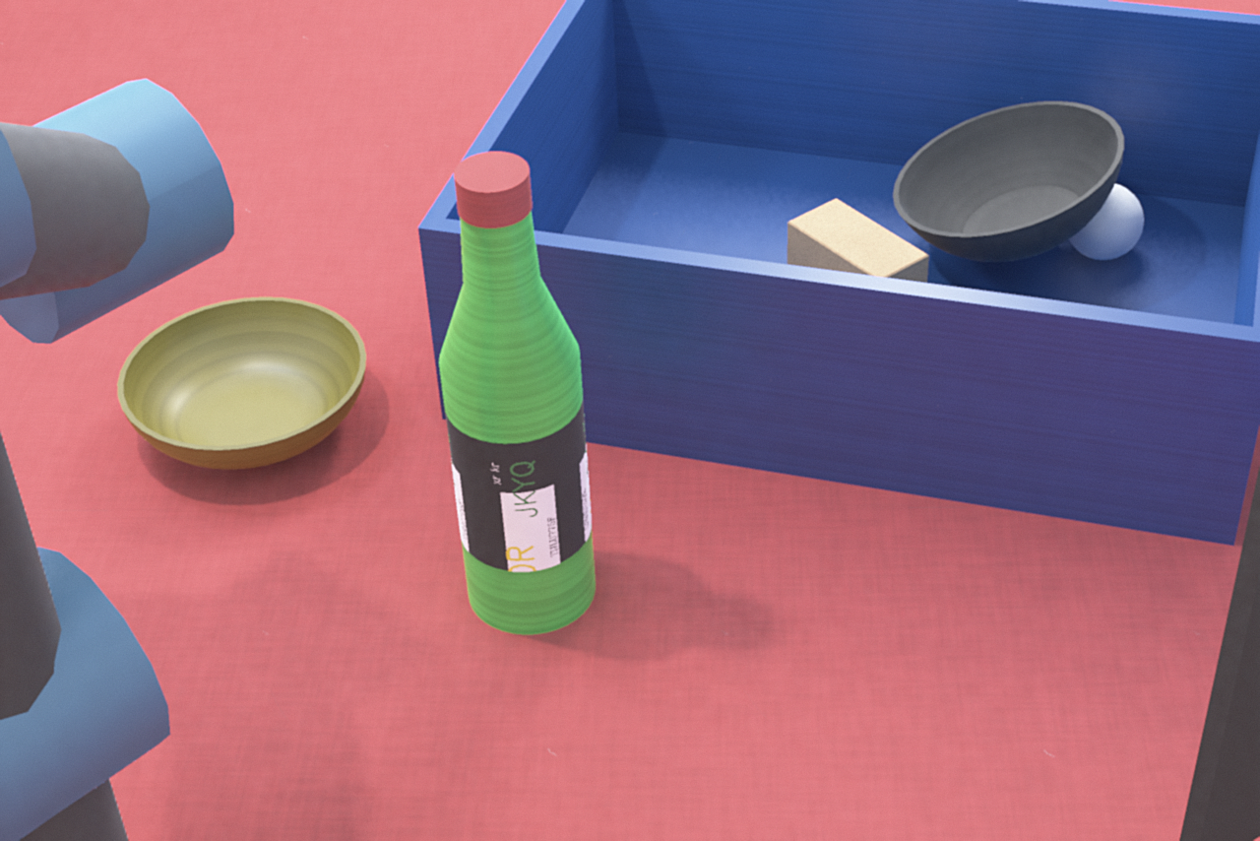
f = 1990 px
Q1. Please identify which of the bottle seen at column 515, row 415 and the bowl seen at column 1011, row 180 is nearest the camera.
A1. bottle

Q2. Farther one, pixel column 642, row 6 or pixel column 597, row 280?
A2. pixel column 642, row 6

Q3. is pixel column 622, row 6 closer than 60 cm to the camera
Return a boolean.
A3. False

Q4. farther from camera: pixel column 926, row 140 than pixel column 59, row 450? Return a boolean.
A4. True

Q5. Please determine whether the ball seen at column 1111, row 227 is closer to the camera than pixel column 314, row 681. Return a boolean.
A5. False

